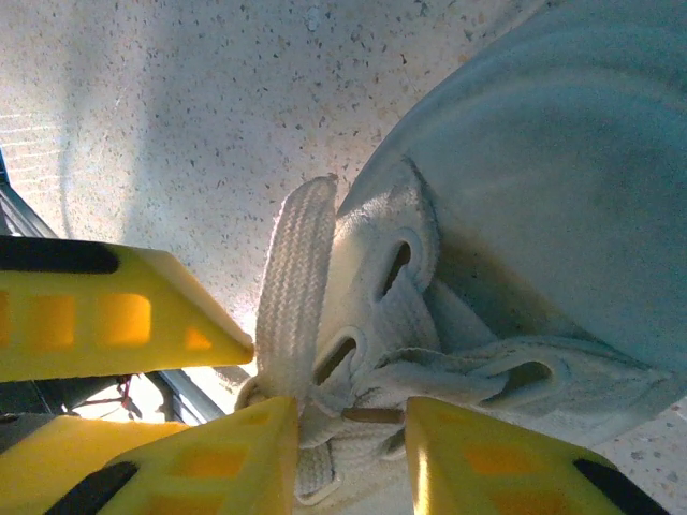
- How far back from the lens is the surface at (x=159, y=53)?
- roughly 22.4 centimeters
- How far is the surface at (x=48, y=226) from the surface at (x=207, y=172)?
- roughly 36.4 centimeters
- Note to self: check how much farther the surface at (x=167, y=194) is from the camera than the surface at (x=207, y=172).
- roughly 3.7 centimeters
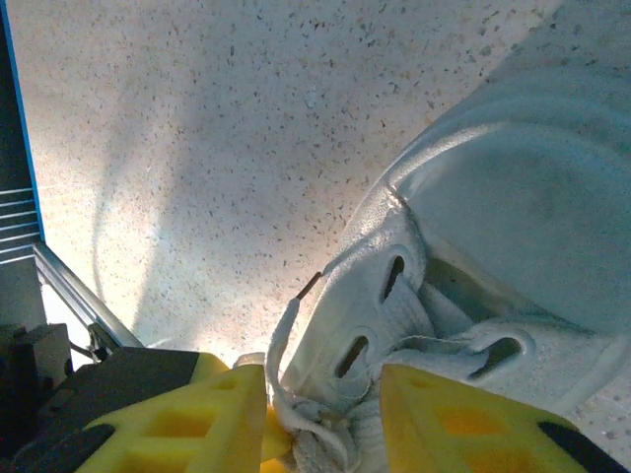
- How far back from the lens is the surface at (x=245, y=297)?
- roughly 26.6 centimeters
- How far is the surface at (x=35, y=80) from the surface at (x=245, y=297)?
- roughly 37.5 centimeters
